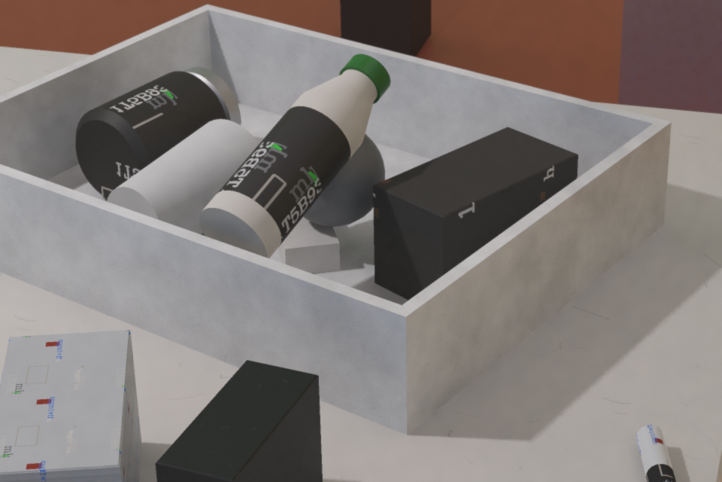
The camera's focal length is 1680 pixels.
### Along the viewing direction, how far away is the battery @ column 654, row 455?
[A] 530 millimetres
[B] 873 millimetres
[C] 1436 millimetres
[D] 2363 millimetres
[B] 873 millimetres

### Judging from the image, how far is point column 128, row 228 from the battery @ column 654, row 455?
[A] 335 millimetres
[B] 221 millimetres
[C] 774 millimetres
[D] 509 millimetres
[A] 335 millimetres

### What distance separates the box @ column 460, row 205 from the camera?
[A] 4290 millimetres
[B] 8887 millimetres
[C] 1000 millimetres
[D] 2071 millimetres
[C] 1000 millimetres

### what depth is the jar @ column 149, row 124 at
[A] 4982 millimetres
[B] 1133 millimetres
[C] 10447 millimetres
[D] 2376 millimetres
[B] 1133 millimetres

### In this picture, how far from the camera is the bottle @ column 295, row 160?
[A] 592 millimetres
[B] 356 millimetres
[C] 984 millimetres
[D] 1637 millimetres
[C] 984 millimetres

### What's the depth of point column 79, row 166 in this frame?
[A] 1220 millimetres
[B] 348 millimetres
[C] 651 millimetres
[A] 1220 millimetres

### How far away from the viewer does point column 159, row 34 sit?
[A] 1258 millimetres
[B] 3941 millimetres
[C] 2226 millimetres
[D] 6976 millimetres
[A] 1258 millimetres

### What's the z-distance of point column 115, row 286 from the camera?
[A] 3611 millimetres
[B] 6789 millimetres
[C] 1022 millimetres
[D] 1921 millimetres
[C] 1022 millimetres

